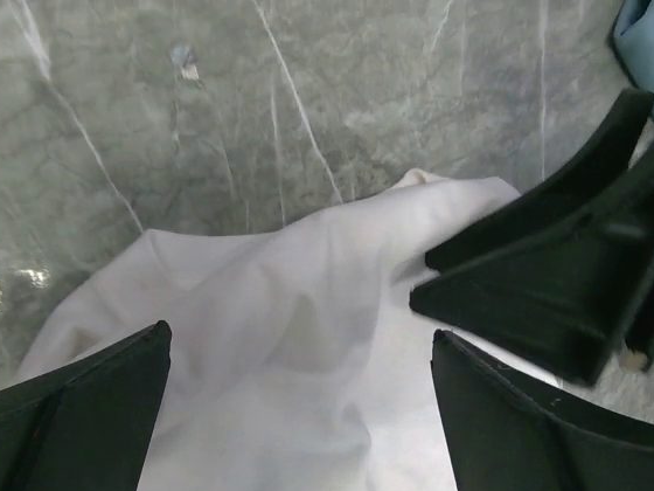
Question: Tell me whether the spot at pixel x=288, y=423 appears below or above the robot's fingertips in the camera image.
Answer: Below.

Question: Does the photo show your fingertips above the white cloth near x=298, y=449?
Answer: Yep.

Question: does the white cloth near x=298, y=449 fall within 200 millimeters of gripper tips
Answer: Yep.

